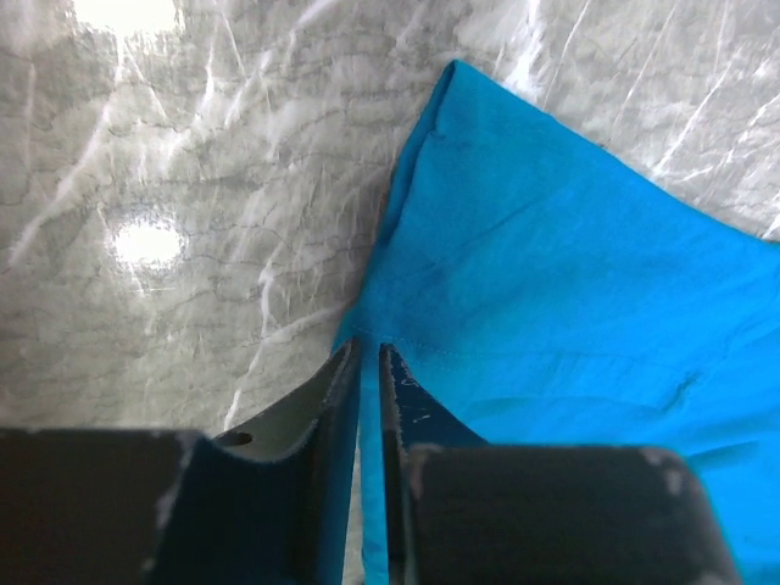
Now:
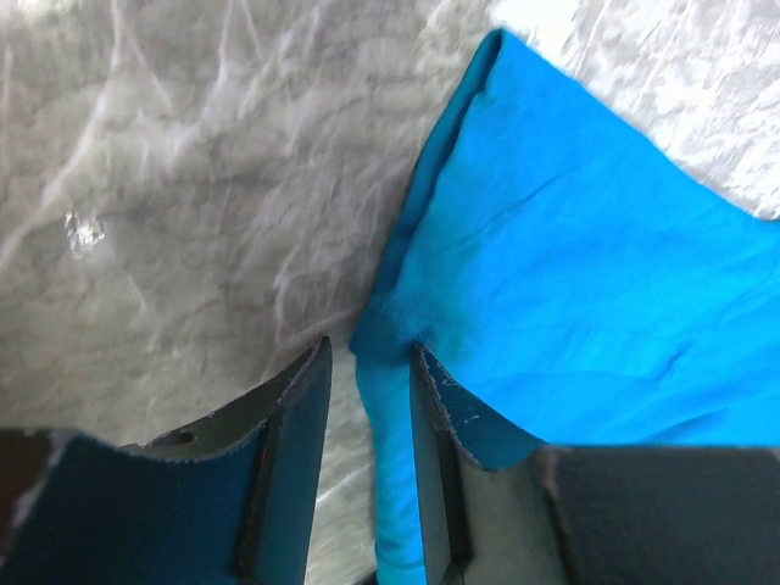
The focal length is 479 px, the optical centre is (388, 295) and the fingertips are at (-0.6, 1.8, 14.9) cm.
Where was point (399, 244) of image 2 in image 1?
[373, 257]
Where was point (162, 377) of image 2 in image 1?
[158, 359]
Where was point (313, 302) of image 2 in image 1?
[297, 299]
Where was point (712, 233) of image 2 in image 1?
[707, 258]
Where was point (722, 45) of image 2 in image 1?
[708, 61]
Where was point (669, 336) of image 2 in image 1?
[673, 364]
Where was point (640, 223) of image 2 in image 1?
[624, 248]
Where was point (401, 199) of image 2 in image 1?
[380, 205]
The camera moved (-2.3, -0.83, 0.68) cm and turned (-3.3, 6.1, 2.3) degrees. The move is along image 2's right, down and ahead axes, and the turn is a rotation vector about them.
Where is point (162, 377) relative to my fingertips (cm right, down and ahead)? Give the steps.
Same point in image 1: (158, 359)
Lens distortion: small
Without the rotation = (158, 359) rotated by (3.3, -6.1, -2.3) degrees = (96, 345)
Parallax in x = 96 - 162 = -66 px
Pixels from centre = 96 - 388 = -292 px
Depth = (focal length × move right - pixels from centre × move ahead) / parallax = (479 × (-2.3) - (-292) × 0.68) / (-66) = (-1101.7 - (-198.56)) / (-66) = -903.14 / (-66) = 13.7 cm
Right of the camera = (x - centre x) × depth / focal length = (162 - 388) × 13.7 / 479 = -6.5 cm
Down from the camera = (y - centre y) × depth / focal length = (377 - 295) × 13.7 / 479 = 2.3 cm
Offset = (right, down, depth) - fingertips = (-6.5, 2.3, 13.7) - (-0.6, 1.8, 14.9) = (-5.9, 0.5, -1.2) cm
Between the fingers? no
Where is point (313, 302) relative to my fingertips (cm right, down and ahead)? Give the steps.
Same point in image 1: (297, 299)
Lens distortion: small
Without the rotation = (297, 299) rotated by (3.3, -6.1, -2.3) degrees = (242, 276)
Parallax in x = 242 - 313 = -71 px
Pixels from centre = 242 - 388 = -146 px
Depth = (focal length × move right - pixels from centre × move ahead) / parallax = (479 × (-2.3) - (-146) × 0.68) / (-71) = (-1101.7 - (-99.28)) / (-71) = -1002.42 / (-71) = 14.1 cm
Right of the camera = (x - centre x) × depth / focal length = (313 - 388) × 14.1 / 479 = -2.2 cm
Down from the camera = (y - centre y) × depth / focal length = (302 - 295) × 14.1 / 479 = 0.2 cm
Offset = (right, down, depth) - fingertips = (-2.2, 0.2, 14.1) - (-0.6, 1.8, 14.9) = (-1.6, -1.6, -0.8) cm
Between the fingers? maybe
